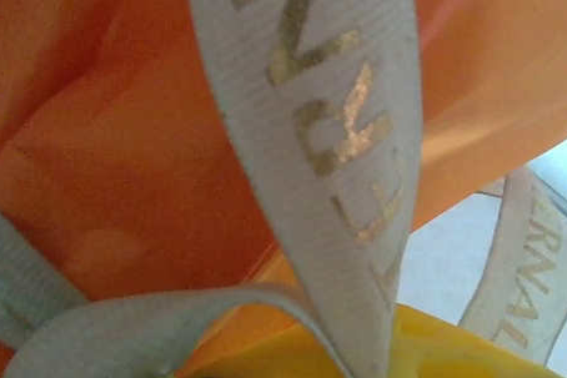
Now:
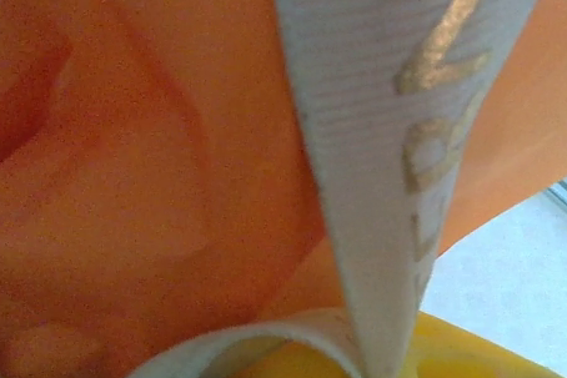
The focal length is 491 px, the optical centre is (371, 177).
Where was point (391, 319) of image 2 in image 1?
moved
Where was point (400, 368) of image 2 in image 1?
moved
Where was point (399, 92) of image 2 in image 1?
moved
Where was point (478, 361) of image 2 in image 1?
on the gripper
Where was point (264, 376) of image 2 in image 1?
on the gripper
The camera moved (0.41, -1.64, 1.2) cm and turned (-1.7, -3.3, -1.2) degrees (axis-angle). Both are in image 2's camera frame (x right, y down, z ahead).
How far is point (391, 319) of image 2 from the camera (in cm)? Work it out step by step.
Same point in image 1: it moved, so can't triangulate
Depth: about 6.6 cm
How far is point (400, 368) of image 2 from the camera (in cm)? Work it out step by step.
Same point in image 1: it moved, so can't triangulate
Depth: about 6.5 cm
